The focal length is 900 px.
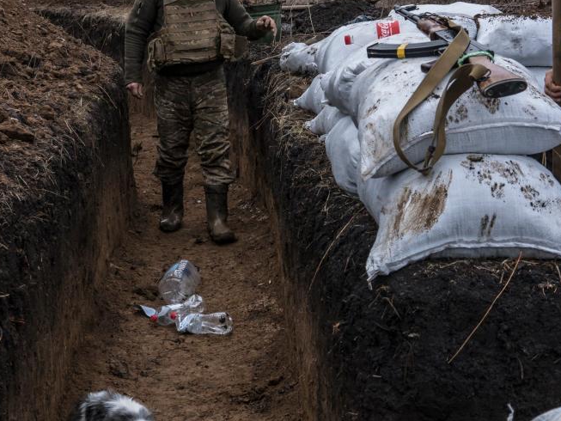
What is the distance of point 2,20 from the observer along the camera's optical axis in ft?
28.4

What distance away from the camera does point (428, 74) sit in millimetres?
3910

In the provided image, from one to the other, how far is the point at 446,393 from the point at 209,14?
15.8 feet

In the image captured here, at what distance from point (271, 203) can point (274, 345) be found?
1.93 meters

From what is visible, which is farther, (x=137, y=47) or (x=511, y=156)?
(x=137, y=47)

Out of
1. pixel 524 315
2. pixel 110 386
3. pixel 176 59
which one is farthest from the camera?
pixel 176 59

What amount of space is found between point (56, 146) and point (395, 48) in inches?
92.9

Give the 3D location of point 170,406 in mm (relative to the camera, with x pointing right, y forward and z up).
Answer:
(-633, 5240, -1120)

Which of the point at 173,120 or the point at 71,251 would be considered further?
the point at 173,120

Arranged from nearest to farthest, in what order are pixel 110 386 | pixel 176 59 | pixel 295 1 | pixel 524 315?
pixel 524 315 → pixel 110 386 → pixel 176 59 → pixel 295 1

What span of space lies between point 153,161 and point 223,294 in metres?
4.20

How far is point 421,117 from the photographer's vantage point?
3854 millimetres

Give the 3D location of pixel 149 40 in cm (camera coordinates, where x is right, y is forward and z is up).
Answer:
(-113, 767, 147)

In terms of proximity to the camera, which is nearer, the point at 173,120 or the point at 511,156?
the point at 511,156

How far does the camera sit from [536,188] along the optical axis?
3707 millimetres

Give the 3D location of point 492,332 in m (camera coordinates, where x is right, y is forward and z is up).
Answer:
(0.77, 3.43, -0.44)

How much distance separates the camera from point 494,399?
3383mm

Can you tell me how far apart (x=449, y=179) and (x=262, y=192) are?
4.84 meters

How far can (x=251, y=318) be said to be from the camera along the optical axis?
643 cm

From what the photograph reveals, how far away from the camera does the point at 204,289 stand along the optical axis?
7.04 m

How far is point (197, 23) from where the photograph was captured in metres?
7.44

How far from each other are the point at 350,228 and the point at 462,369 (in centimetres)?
119

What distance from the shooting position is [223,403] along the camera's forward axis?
17.3ft
